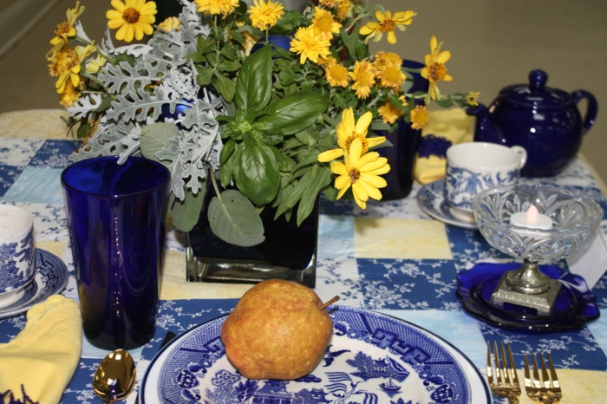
* **est. length of the blue glass tumbler at (117, 246):** 16.8 cm
* **the blue glass tumbler at (117, 246) - width:** 7.9 cm
* **true width of the glass pedestal stand at (533, 241):** 12.3 cm
* **the blue glass plate at (520, 316)–the glass pedestal stand at (533, 241) distance:** 7.5 cm
